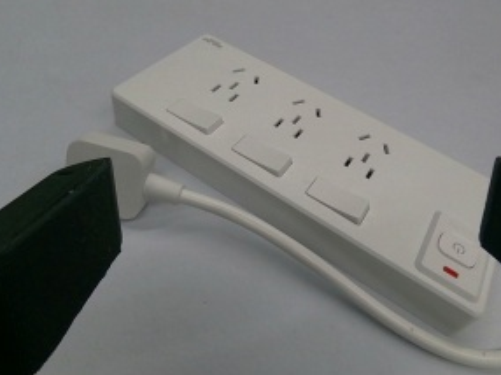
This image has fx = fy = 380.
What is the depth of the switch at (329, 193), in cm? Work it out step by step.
Actual span ~ 3.0 cm
Edge pixels: (311, 182), (365, 215)
Apparent span = sqrt((365 - 311)**2 + (215 - 182)**2) = 63 px
Depth = focal length * actual span / apparent span = 380 * 3.0 / 63 = 18.1 cm
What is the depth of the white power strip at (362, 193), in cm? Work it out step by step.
Actual span ~ 21.2 cm
Edge pixels: (151, 67), (492, 271)
Apparent span = sqrt((492 - 151)**2 + (271 - 67)**2) = 397 px
Depth = focal length * actual span / apparent span = 380 * 21.2 / 397 = 20.3 cm
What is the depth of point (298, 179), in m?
0.189
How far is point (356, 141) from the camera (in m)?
0.213
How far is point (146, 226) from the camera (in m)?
0.186
